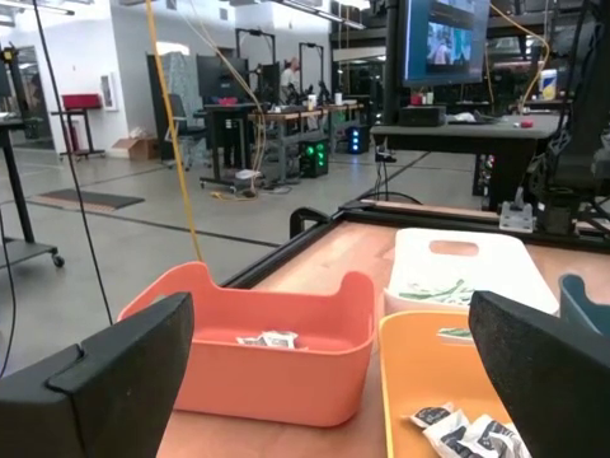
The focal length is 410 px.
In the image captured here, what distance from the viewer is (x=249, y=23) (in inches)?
182.58

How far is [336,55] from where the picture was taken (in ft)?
15.787

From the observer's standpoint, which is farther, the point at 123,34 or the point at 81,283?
the point at 123,34

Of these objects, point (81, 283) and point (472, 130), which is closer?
point (472, 130)

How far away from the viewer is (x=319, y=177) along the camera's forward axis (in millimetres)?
4158

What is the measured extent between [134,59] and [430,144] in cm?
454.9

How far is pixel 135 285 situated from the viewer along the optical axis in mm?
2091

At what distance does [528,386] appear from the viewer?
8.5 centimetres

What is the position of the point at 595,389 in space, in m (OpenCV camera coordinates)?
(0.048, 0.027, 0.069)

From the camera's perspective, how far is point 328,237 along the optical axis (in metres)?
0.742

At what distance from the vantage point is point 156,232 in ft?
9.230

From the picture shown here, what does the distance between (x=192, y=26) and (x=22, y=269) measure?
130.43 inches

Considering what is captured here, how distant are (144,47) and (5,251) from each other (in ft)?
11.313

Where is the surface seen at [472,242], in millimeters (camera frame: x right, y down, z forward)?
(207, 17, 518)

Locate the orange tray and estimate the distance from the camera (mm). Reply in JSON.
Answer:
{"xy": [262, 363], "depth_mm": 289}

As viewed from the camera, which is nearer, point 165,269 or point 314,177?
point 165,269

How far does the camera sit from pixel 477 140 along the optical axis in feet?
3.439

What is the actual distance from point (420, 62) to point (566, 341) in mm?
1175
